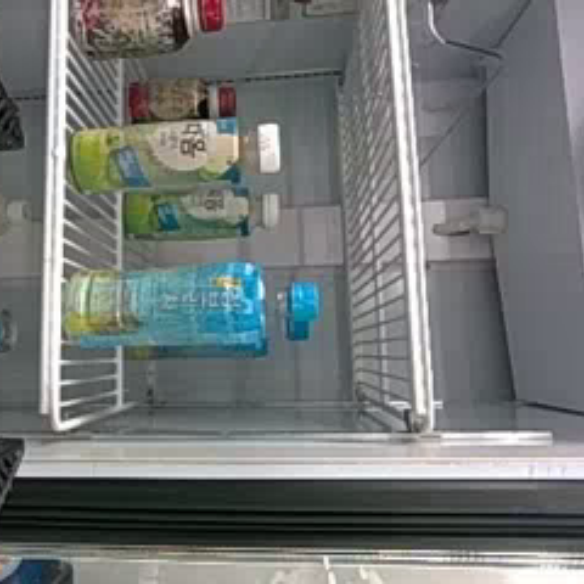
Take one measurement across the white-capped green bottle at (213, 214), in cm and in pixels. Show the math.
True size ~ 17.2 cm
Opposite edges: (125, 214), (278, 214)
Size in pixels = 278 - 125 = 153 px
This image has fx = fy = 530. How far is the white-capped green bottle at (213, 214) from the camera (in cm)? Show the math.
Depth = focal length * true size / size in pixels = 530 * 17.2 / 153 = 59.6 cm
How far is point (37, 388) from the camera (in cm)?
75.3
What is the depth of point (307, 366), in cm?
72.9
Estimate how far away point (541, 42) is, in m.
0.575
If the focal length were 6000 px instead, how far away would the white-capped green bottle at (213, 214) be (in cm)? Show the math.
Depth = focal length * true size / size in pixels = 6000 * 17.2 / 153 = 674.5 cm
